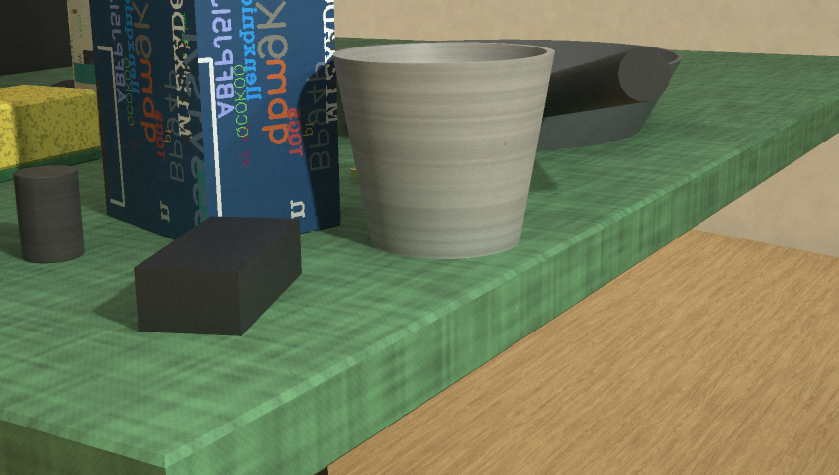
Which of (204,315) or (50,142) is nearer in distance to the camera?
(204,315)

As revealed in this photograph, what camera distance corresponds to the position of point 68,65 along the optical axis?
3.754ft

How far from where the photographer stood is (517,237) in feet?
1.519

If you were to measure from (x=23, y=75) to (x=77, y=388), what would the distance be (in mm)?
821

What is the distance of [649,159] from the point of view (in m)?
0.635

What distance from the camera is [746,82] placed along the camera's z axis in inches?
37.45

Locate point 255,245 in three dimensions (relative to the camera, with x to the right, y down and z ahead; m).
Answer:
(-0.055, 0.003, 0.388)

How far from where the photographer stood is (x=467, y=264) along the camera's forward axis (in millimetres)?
439

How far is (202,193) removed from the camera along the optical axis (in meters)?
0.455

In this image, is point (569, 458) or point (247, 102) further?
point (569, 458)

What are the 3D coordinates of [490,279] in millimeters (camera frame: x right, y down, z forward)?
(26, 15, 419)

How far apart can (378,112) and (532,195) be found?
0.143m

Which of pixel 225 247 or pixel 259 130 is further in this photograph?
pixel 259 130

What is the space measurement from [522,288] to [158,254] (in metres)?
0.137

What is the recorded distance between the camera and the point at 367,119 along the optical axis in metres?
0.436

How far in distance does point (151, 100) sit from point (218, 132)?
40 mm

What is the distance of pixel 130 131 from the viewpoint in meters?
0.493
